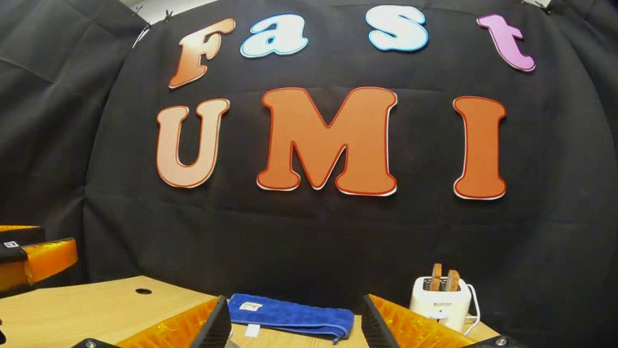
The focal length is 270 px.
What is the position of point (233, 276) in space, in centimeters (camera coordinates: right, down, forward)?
(-20.7, 32.1, 65.1)

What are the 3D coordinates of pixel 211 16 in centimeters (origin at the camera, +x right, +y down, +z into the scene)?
(-42.7, -82.6, 93.2)

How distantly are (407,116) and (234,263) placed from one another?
62.8 cm

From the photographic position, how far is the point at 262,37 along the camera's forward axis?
0.799m

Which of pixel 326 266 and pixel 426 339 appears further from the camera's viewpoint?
pixel 326 266

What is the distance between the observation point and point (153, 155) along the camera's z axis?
0.772 metres

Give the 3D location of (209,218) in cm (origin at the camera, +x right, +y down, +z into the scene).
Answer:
(-27.9, 14.2, 68.9)

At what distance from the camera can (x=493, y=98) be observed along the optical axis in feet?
1.823

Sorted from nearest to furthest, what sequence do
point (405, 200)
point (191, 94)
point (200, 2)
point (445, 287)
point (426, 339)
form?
point (426, 339)
point (445, 287)
point (405, 200)
point (191, 94)
point (200, 2)

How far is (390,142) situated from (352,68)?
26.6 cm

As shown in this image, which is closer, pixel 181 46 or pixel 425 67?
pixel 425 67

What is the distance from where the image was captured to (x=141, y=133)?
31.94 inches

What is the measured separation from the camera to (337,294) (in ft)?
1.941

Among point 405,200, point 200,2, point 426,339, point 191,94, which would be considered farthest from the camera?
point 200,2

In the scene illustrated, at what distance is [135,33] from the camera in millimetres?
1092

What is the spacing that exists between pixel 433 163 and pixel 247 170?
0.472m

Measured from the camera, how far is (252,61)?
0.769 metres

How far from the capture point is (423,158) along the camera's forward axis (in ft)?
1.905

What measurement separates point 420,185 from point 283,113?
15.97 inches

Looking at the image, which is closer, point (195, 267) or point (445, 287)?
point (445, 287)

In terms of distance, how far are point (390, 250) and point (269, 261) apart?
306 millimetres

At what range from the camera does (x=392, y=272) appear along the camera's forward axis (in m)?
0.567

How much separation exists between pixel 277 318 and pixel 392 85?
720 millimetres
